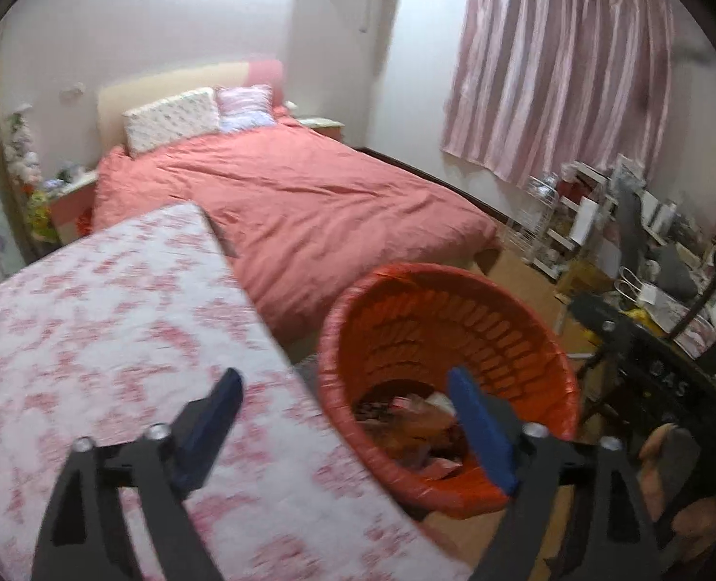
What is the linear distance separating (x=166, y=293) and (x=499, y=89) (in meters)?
2.500

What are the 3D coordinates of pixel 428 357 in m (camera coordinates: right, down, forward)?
(0.106, 0.100, 0.423)

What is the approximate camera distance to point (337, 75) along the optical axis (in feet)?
7.309

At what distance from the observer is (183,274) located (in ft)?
0.890

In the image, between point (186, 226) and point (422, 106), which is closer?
point (186, 226)

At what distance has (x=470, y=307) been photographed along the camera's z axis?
0.359m

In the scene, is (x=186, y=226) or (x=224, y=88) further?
(x=224, y=88)

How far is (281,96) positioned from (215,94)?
0.568m

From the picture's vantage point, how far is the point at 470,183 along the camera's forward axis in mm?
2310

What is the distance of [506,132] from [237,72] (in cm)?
207.3

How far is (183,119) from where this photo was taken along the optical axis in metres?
1.450

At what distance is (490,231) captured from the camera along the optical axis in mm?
1098

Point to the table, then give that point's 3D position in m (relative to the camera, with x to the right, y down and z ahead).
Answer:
(109, 329), at (-0.232, 0.035, 0.203)

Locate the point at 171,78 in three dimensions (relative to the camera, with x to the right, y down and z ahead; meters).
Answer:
(-1.258, -1.472, 1.321)

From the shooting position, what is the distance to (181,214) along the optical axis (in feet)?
1.196

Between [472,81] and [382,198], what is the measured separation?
173.8 centimetres

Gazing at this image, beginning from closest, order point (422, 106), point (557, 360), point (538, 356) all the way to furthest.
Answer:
point (557, 360)
point (538, 356)
point (422, 106)

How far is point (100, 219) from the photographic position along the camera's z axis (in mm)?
835
